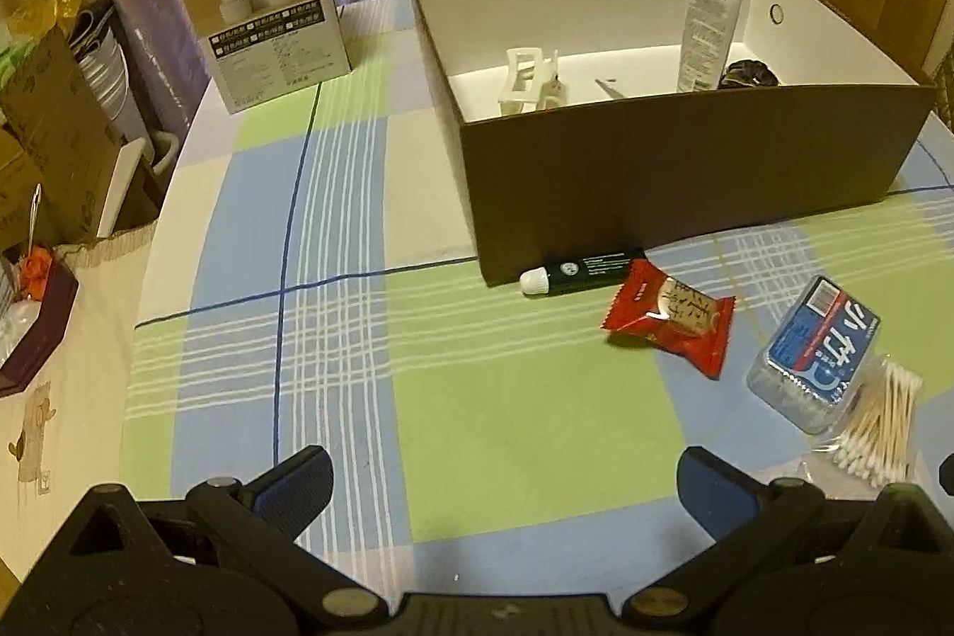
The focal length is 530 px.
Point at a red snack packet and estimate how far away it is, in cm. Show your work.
Position in the image: (654, 307)
Opposite edges: (661, 348), (689, 286)
Apparent size = √((689 − 661)² + (348 − 286)²) = 68 px
Real size ≈ 3.7 cm
Distance = focal length × real size / apparent size = 530 × 3.7 / 68 = 28.8 cm
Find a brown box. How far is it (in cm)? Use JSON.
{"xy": [654, 166], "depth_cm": 26.7}
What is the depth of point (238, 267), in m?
0.34
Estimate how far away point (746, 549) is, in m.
0.07
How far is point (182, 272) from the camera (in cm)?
34.3
